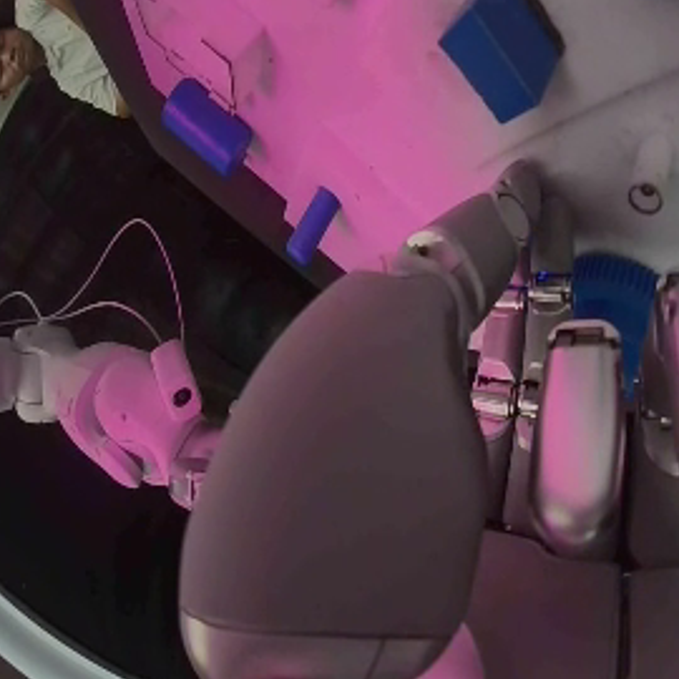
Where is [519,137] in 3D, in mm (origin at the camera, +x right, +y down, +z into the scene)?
(49, -47, 82)

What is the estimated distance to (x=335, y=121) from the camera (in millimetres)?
154

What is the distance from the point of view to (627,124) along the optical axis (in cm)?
5.9

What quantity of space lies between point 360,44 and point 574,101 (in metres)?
0.074

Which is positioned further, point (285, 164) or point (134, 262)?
point (134, 262)

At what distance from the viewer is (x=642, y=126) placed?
2.20 inches

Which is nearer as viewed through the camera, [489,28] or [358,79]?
[489,28]

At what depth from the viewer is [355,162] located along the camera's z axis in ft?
0.552

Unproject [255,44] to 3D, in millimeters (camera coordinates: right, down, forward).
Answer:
(-44, -103, 134)

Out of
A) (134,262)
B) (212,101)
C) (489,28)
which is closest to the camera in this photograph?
(489,28)

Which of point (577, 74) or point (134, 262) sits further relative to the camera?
point (134, 262)

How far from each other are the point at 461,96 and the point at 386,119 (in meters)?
0.047

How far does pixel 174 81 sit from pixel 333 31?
0.647 feet

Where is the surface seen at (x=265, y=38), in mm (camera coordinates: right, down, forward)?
(-40, -106, 135)

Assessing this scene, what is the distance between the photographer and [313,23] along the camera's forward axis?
0.359ft

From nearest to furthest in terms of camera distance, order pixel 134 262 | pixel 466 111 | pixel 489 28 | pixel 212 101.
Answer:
1. pixel 489 28
2. pixel 466 111
3. pixel 212 101
4. pixel 134 262

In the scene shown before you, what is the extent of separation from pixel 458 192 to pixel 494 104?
7.7cm

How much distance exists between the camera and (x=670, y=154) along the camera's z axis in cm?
5.3

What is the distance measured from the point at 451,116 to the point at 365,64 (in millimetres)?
34

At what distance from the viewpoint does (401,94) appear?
0.344 ft

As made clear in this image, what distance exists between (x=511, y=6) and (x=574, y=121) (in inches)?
1.49

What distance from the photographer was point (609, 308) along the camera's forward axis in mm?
105

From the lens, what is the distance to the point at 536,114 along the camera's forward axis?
7.2 cm
